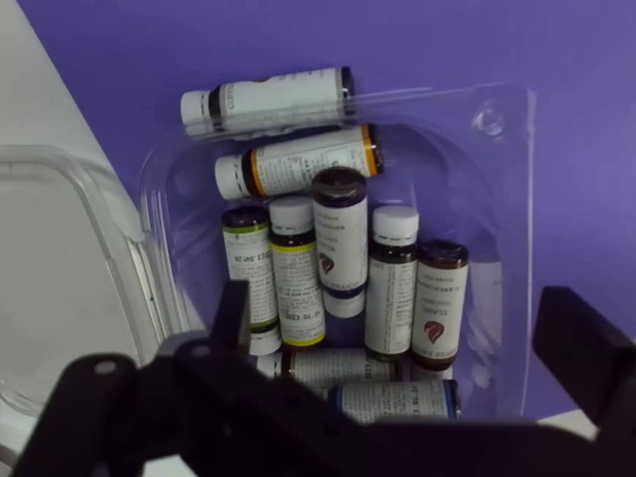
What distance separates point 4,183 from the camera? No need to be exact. 0.29 m
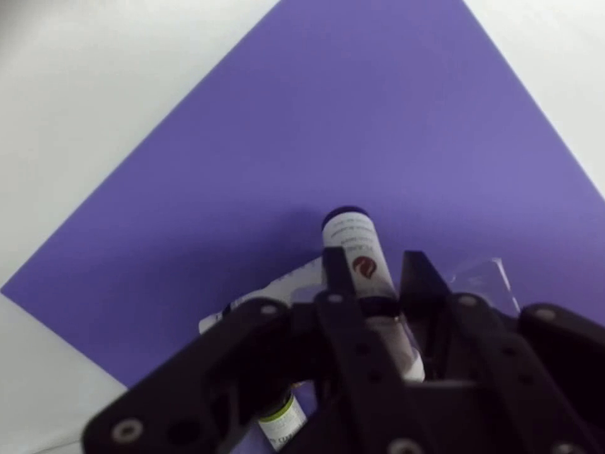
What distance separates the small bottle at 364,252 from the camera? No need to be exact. 0.17 m
